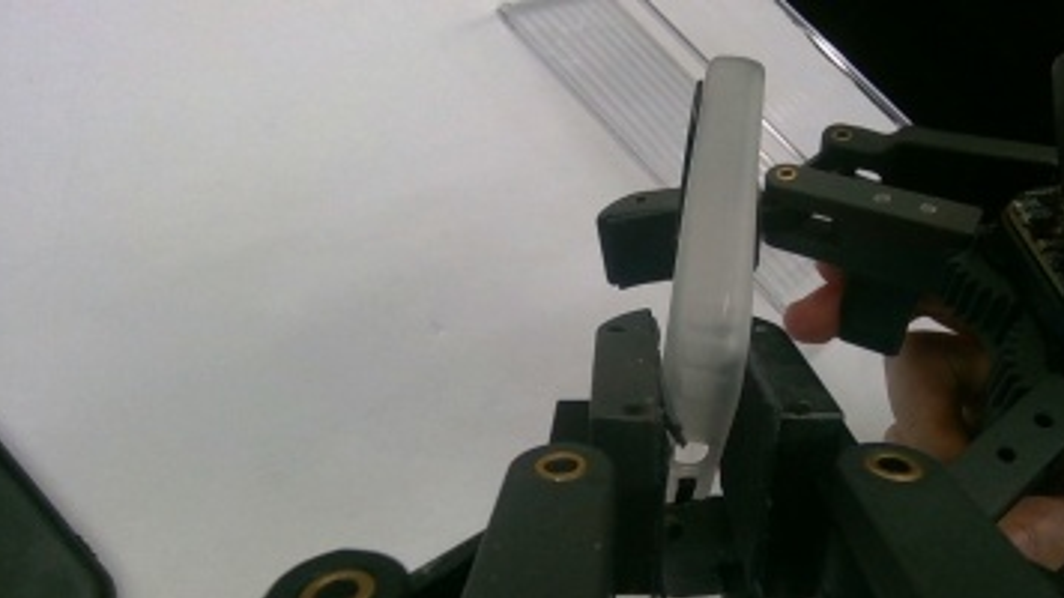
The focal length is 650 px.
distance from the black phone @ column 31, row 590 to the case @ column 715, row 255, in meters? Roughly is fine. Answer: around 0.21m
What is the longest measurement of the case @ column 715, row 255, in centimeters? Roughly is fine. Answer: around 6cm
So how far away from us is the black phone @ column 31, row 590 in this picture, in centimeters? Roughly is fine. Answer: around 17cm
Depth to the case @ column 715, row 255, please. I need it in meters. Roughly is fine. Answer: around 0.08m
